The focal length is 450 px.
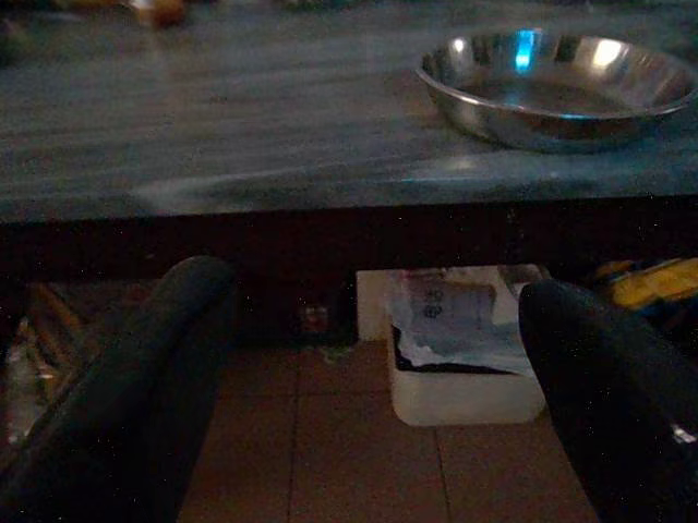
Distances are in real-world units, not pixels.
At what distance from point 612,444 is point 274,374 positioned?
36.89 inches

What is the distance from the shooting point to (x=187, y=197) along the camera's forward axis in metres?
0.227

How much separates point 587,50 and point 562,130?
11.6cm

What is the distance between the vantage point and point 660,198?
23.7 centimetres

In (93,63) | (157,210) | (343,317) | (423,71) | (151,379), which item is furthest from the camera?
(343,317)

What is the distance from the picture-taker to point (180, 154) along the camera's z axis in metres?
0.250

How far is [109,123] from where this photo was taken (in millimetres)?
286

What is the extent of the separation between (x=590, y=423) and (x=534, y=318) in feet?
0.085

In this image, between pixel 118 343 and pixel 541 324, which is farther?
pixel 541 324

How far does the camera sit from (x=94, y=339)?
76.2 cm

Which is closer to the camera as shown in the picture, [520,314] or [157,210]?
[520,314]

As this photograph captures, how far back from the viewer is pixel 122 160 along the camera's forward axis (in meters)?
0.246

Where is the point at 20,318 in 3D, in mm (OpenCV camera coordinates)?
(-649, 116, 863)

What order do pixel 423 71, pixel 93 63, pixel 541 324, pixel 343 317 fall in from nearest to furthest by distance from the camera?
1. pixel 541 324
2. pixel 423 71
3. pixel 93 63
4. pixel 343 317

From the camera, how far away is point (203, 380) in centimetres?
7.8

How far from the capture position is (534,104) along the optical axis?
290 mm

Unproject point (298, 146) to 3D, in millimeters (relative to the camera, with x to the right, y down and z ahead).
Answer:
(-31, -65, 254)

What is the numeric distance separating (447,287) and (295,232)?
56.8cm

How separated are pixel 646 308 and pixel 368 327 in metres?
0.515

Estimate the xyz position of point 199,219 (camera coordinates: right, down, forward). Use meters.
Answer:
(-0.082, -0.022, 0.239)

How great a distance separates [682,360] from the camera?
0.216 ft

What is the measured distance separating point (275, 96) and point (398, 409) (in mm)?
680

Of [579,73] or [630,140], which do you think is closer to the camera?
[630,140]
